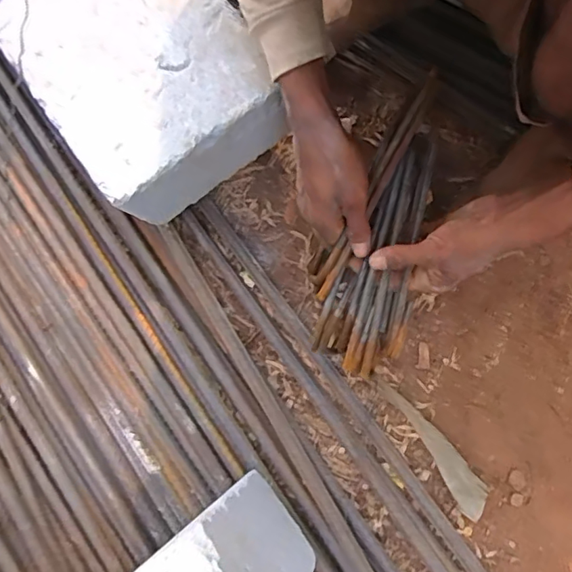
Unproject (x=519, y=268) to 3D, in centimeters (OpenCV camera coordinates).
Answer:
(26.7, -2.0, 55.6)

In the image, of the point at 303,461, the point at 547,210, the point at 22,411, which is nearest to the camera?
the point at 547,210

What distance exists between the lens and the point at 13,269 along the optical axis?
2.030 feet

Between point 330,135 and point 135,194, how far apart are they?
0.187 metres

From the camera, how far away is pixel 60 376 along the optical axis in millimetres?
592

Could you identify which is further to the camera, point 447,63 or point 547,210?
point 447,63

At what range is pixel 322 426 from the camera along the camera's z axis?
58.2 centimetres

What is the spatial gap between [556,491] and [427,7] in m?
0.547

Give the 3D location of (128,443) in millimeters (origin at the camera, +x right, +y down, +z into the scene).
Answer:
(-148, 152, 570)

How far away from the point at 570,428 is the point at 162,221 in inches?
19.09

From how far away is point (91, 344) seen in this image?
0.588 metres

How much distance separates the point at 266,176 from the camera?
623mm

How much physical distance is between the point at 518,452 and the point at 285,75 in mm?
449

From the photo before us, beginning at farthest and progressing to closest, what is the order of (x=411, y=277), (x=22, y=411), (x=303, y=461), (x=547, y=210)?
1. (x=22, y=411)
2. (x=303, y=461)
3. (x=411, y=277)
4. (x=547, y=210)

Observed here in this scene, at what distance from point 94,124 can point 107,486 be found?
13.85 inches

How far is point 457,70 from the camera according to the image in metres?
0.562

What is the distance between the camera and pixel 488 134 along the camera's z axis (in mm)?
565

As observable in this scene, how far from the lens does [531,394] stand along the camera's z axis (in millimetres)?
542

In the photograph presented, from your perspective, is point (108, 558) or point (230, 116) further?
point (108, 558)

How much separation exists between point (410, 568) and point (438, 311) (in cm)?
26.5

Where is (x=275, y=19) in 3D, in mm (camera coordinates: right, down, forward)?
(-6, -210, 401)

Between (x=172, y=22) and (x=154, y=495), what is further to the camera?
(x=154, y=495)

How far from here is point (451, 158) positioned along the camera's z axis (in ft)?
1.916
